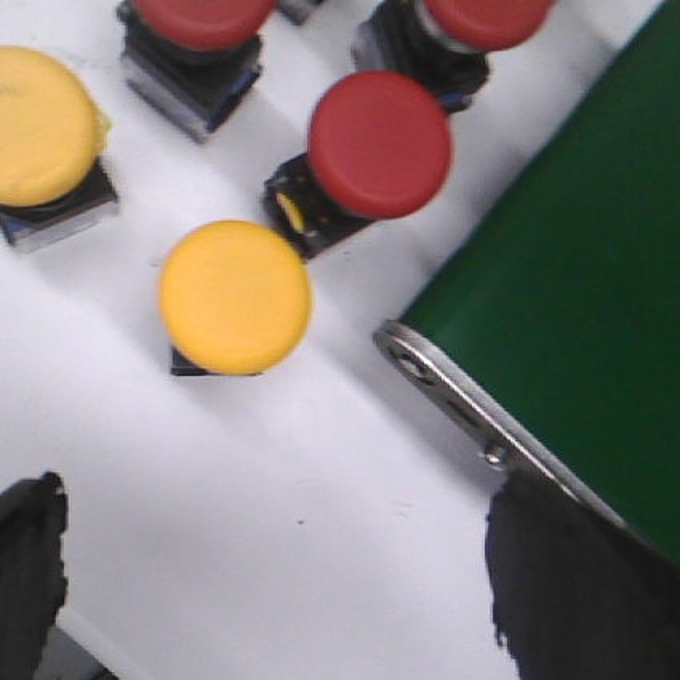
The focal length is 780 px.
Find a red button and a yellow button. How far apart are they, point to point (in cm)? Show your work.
Red button: at (380, 143), depth ≈ 20.1 cm
Yellow button: at (237, 300), depth ≈ 19.1 cm
Difference in the image plane ≈ 5.4 cm
Depth difference = 20.1 − 19.1 = 1.0 cm
Total distance = √(difference in the image plane² + depth difference²) = √(5.4² + 1.0²) = 5.5 cm
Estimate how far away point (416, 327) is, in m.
0.207
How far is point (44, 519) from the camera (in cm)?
10.6
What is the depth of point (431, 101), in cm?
20.5
